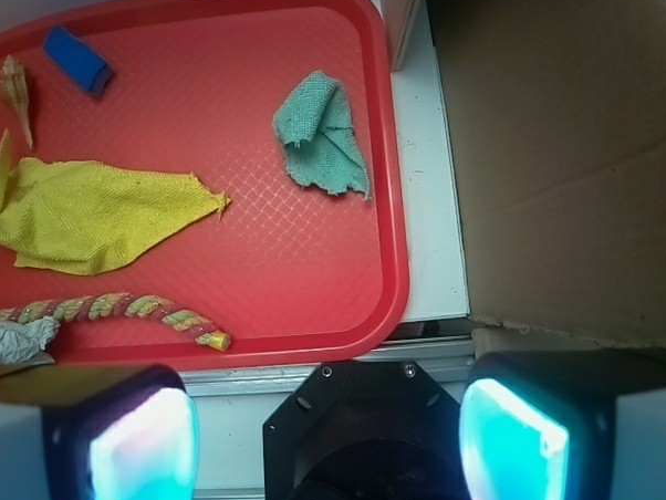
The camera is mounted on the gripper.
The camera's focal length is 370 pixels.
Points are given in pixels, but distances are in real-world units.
straight-line distance point (489,162) to point (1,137): 39.4 centimetres
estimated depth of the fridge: Not in the image
pixel of the shell: (14,93)
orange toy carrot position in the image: Not in view
teal rag (x, y): (324,134)
